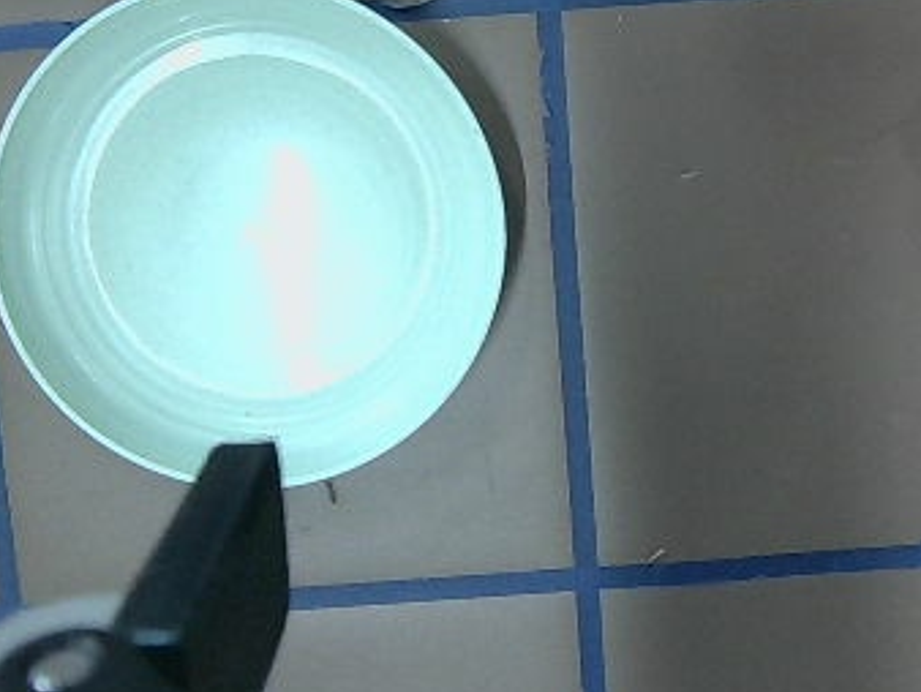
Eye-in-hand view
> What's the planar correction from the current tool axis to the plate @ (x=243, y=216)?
left by 14.8 cm / down by 5.4 cm
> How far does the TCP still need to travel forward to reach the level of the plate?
33.3 cm
